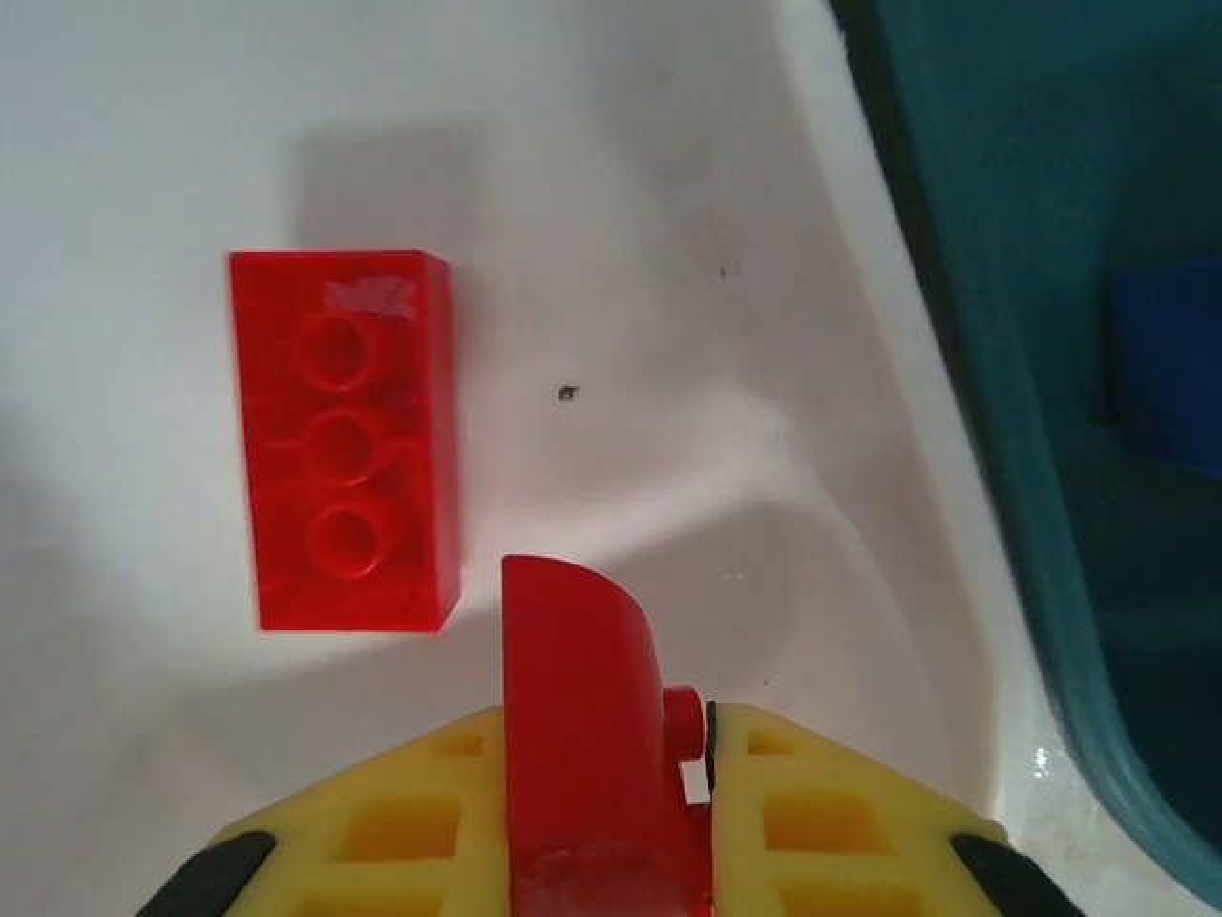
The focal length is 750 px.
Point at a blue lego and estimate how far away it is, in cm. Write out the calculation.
Location: (1169, 363)
Edges: (1164, 266), (1164, 459)
Span in pixels = 459 - 266 = 193 px
Physical span: about 3.2 cm
Depth = focal length * physical span / span in pixels = 750 * 3.2 / 193 = 12.4 cm
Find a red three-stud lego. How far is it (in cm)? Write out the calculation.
Location: (348, 440)
Edges: (339, 253), (351, 631)
Span in pixels = sqrt((351 - 339)^2 + (631 - 253)^2) = 378 px
Physical span: about 6.3 cm
Depth = focal length * physical span / span in pixels = 750 * 6.3 / 378 = 12.5 cm
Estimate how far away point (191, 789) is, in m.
0.15
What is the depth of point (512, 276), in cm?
14.0
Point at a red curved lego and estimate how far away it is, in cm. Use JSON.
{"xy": [573, 650], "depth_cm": 7.6}
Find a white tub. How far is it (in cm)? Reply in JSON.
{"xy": [821, 478], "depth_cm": 14.2}
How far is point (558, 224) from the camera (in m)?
0.14
